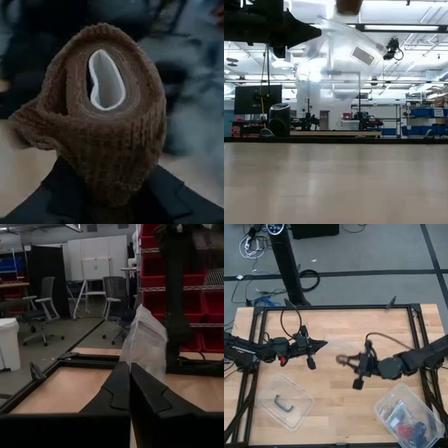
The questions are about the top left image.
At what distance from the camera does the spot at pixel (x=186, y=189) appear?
7.3 centimetres

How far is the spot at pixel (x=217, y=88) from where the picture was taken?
305.8 centimetres

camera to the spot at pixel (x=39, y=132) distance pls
8.9 centimetres

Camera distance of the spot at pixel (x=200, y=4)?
479.5 centimetres

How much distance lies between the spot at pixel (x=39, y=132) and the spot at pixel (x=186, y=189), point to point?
4.6 centimetres

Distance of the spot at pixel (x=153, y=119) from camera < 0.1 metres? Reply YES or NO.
YES

